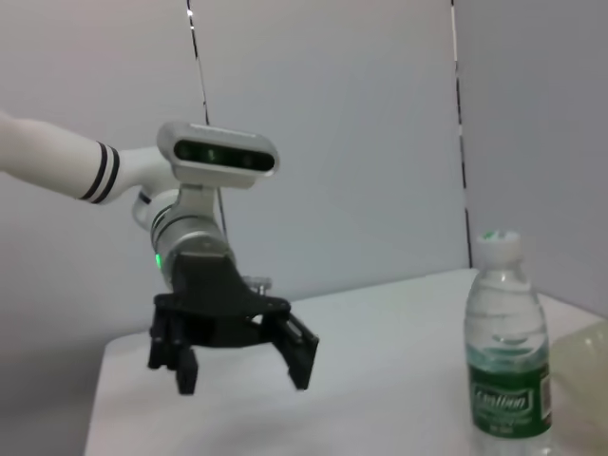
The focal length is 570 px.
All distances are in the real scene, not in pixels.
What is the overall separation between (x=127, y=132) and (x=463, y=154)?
0.524 metres

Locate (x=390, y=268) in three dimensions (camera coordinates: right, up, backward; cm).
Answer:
(13.4, -6.5, -95.4)

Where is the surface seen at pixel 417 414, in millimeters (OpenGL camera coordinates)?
(98, -170, -529)

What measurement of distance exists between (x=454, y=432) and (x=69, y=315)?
22.95 inches

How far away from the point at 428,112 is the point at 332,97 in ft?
0.533

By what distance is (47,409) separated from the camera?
2.790 ft

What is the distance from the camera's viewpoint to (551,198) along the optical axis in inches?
29.58

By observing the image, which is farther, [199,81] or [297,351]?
[199,81]

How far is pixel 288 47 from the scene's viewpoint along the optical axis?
84.7 cm

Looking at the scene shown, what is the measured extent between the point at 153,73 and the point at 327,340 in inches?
17.33

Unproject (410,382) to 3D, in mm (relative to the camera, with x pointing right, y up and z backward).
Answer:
(103, -157, -594)

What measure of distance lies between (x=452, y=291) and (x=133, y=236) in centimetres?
48.1

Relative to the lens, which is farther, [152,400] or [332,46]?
[332,46]

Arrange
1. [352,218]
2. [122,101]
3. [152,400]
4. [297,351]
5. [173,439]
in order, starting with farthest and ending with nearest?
1. [352,218]
2. [122,101]
3. [152,400]
4. [173,439]
5. [297,351]

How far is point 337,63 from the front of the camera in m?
0.868

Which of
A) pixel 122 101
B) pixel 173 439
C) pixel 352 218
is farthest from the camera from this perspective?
pixel 352 218

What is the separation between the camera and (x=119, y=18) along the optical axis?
78.8 cm

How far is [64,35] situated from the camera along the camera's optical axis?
0.774 metres

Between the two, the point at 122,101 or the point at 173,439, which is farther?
the point at 122,101

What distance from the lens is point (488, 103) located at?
0.847 meters

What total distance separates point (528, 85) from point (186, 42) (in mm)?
467

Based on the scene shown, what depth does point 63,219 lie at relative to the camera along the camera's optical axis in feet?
2.665

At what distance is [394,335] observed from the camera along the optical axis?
72.2 centimetres
